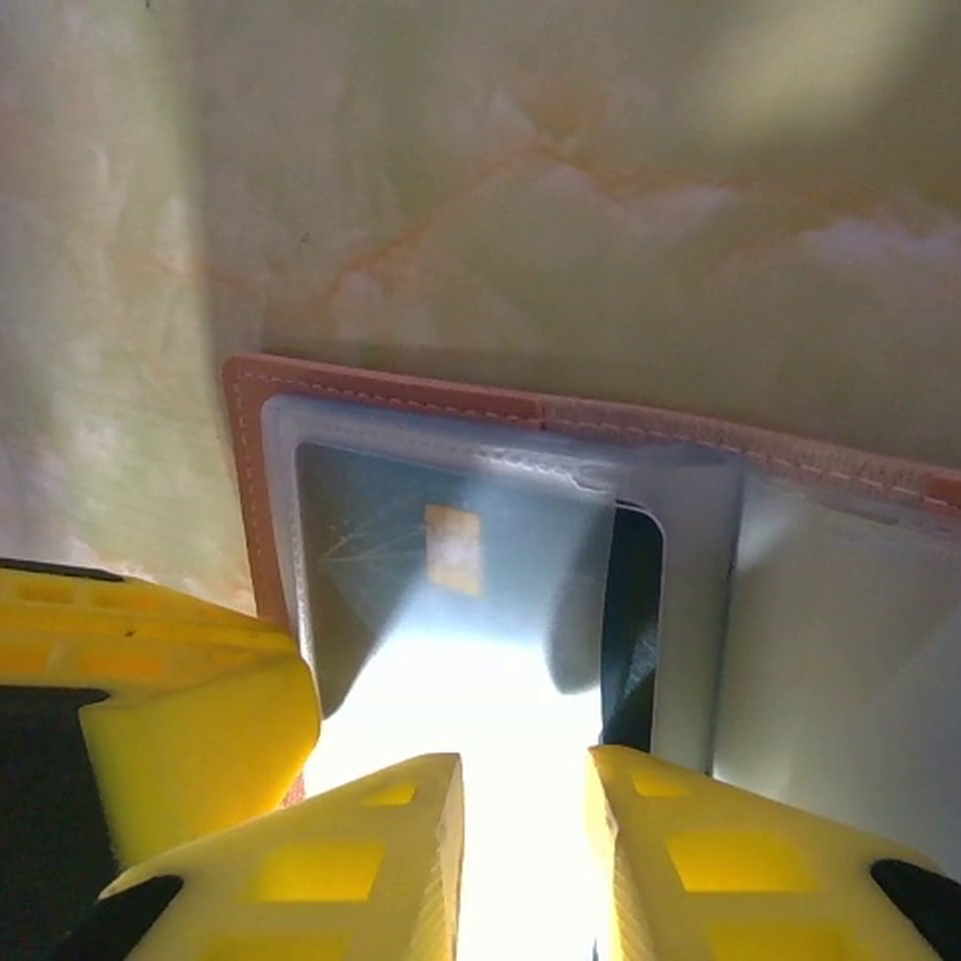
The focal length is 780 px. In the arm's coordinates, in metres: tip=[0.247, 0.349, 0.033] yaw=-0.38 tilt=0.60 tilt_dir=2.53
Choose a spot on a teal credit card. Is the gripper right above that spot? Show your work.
Teal credit card: pixel (445, 581)
Where the gripper would land: (585, 723)
Offset right in the picture ≈ -0.021 m
Offset up in the picture ≈ 0.017 m
Picture right, in the arm's axes = (cos(yaw), sin(yaw)) = (cos(-0.38), sin(-0.38)) = (0.929, -0.371)
Picture up, in the arm's axes = (-sin(yaw), cos(yaw)) = (0.371, 0.929)
Move = offset right * picture right + offset up * picture up = -0.021 * (0.929, -0.371) + 0.017 * (0.371, 0.929) = (-0.013, 0.024) m
Target = tip + move = (0.247, 0.349) + (-0.013, 0.024) = (0.234, 0.373) m
Distance to move = sqrt((-0.013)^2 + 0.024^2) = 0.027 m
Lined up (within 0.02 m)? 0.027 >= 0.02, so no
